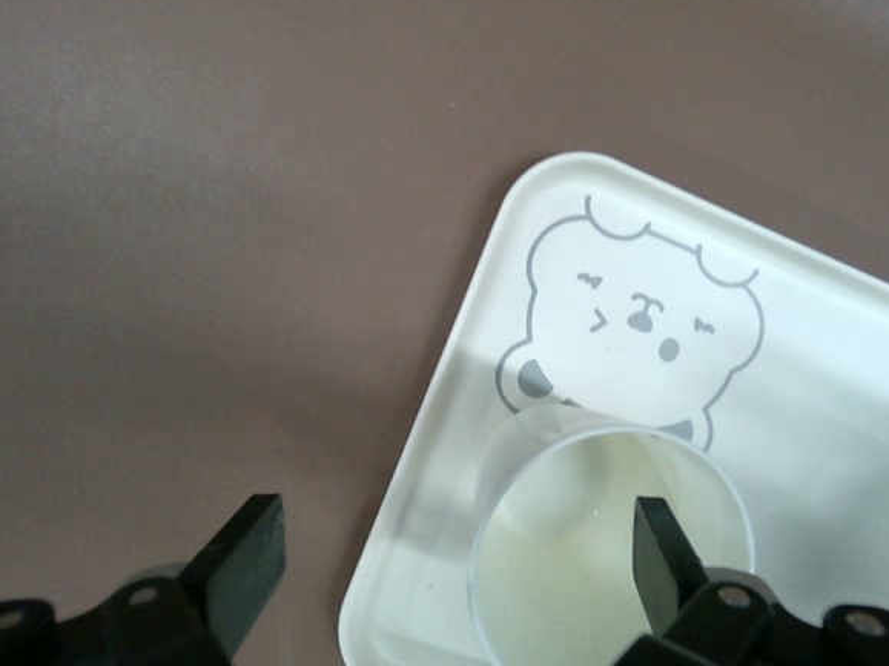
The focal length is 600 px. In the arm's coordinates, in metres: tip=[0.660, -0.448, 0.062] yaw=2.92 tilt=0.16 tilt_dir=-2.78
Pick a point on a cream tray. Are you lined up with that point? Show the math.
Cream tray: at (462, 392)
Where the gripper would land: (447, 467)
Offset right in the image: about 0.007 m
Offset up in the image: about 0.028 m
Image right, in the arm's axes = (cos(yaw), sin(yaw)) = (cos(2.92), sin(2.92)) = (-0.976, 0.220)
Image up, in the arm's axes = (-sin(yaw), cos(yaw)) = (-0.220, -0.976)
Move = offset right * image right + offset up * image up = 0.007 * (-0.976, 0.220) + 0.028 * (-0.220, -0.976) = (-0.013, -0.026) m
Goal = tip + move = (0.660, -0.448) + (-0.013, -0.026) = (0.647, -0.474) m
Length of the move = sqrt((-0.013)^2 + (-0.026)^2) = 0.029 m
Lined up (within 0.02 m)? 0.029 >= 0.02, so no
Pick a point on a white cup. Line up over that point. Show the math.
White cup: at (576, 536)
Where the gripper would land: (447, 467)
Offset right in the image: about 0.050 m
Offset up in the image: about -0.029 m
Image right, in the arm's axes = (cos(yaw), sin(yaw)) = (cos(2.92), sin(2.92)) = (-0.976, 0.220)
Image up, in the arm's axes = (-sin(yaw), cos(yaw)) = (-0.220, -0.976)
Move = offset right * image right + offset up * image up = 0.050 * (-0.976, 0.220) + (-0.029) * (-0.220, -0.976) = (-0.042, 0.039) m
Goal = tip + move = (0.660, -0.448) + (-0.042, 0.039) = (0.618, -0.409) m
Length of the move = sqrt((-0.042)^2 + 0.039^2) = 0.057 m
Lined up to begin with (within 0.02 m)? 0.057 >= 0.02, so no
